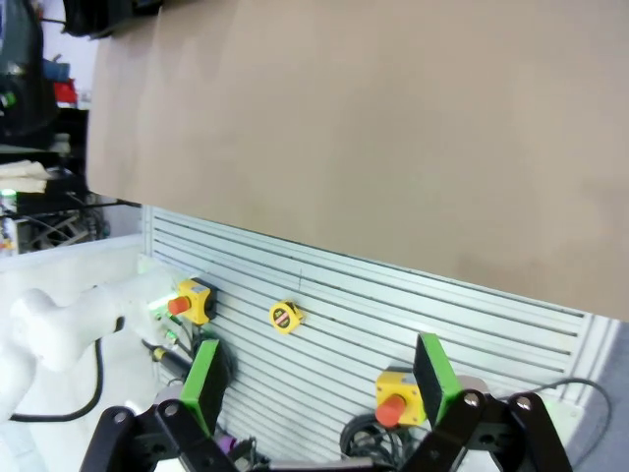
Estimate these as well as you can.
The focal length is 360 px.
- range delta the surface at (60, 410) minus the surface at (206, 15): 95 cm
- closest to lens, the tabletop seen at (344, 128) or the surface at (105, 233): The tabletop seen at (344, 128)
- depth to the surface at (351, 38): 38 cm
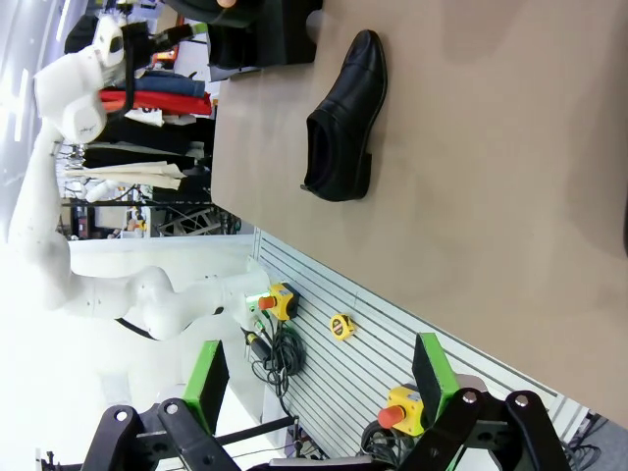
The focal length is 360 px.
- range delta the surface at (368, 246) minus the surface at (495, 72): 20 cm
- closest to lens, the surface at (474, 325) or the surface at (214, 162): The surface at (474, 325)
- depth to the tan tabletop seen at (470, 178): 40 cm
